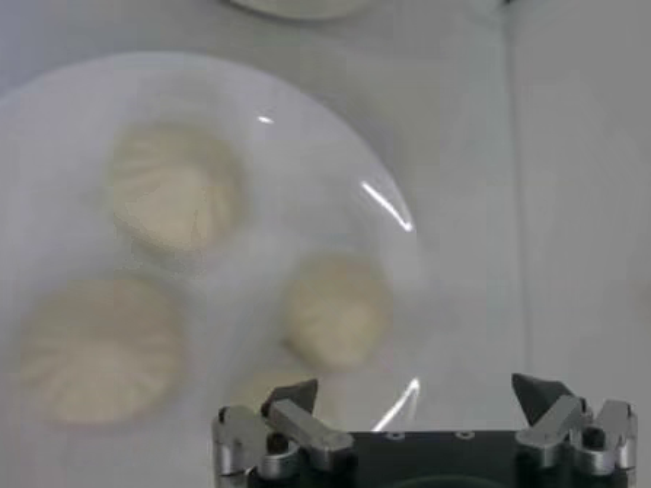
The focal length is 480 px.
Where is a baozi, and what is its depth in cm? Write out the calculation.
Position in the image: (338, 311)
Opposite edges: (331, 370), (341, 253)
Apparent span = sqrt((341 - 331)^2 + (370 - 253)^2) = 117 px
True span: about 8.7 cm
Distance = focal length * true span / apparent span = 480 * 8.7 / 117 = 35.7 cm
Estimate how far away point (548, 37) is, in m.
0.48
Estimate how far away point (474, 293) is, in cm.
45.9
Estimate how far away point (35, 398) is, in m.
0.24
